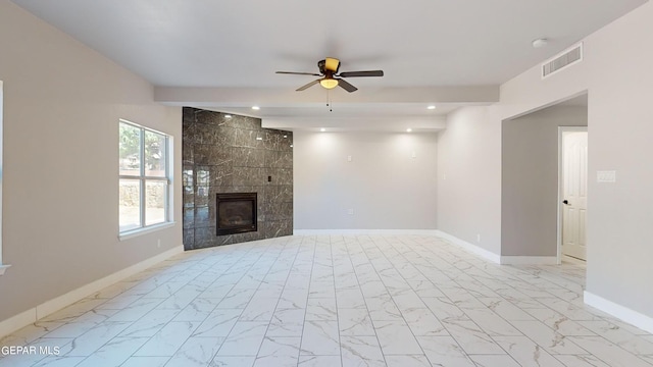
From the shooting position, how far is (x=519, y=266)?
4824 millimetres

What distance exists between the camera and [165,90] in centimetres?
492

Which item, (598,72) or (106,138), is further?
(106,138)

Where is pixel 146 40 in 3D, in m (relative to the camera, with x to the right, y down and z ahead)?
(-1.84, -1.47, 3.36)

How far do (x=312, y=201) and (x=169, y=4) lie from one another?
5.56 meters

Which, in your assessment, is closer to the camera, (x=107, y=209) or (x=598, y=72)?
(x=598, y=72)

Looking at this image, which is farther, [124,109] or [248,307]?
[124,109]

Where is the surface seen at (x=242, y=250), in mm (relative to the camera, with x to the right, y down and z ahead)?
(-1543, 1225, 6027)

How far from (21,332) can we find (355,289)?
3.01m

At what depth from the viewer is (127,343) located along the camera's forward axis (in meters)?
2.48

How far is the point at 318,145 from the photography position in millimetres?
7820

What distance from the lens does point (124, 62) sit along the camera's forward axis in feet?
13.1

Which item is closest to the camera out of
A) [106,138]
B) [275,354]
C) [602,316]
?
[275,354]

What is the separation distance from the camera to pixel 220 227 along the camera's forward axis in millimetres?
6477

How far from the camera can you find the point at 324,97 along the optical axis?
4.89 m

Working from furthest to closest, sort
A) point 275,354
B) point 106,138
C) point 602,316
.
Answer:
point 106,138 > point 602,316 > point 275,354

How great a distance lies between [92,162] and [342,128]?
4802mm

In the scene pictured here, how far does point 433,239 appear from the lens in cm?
724

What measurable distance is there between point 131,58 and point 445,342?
14.4 feet

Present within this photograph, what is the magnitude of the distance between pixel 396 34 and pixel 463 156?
12.1 ft

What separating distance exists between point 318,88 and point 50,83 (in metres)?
3.08

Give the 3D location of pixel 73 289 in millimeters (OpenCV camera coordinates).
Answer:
(-2573, 1076, 3350)

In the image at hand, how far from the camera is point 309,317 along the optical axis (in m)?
2.96
